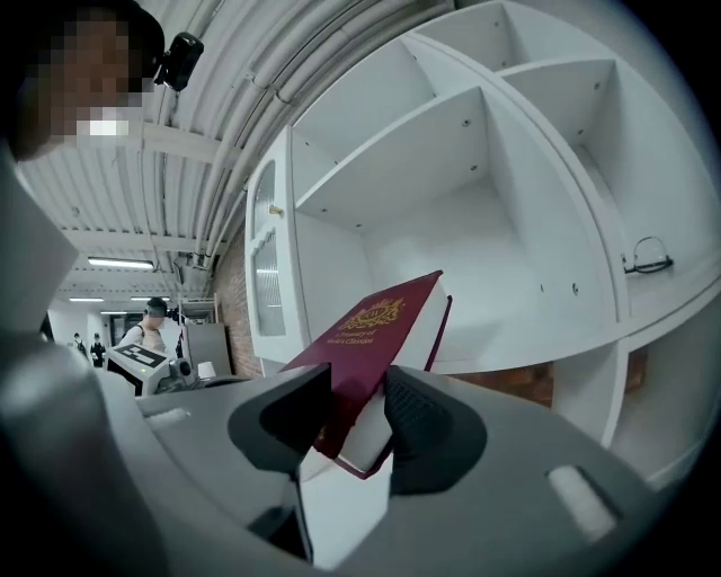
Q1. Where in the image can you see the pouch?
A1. I don't see the pouch anywhere in the frame.

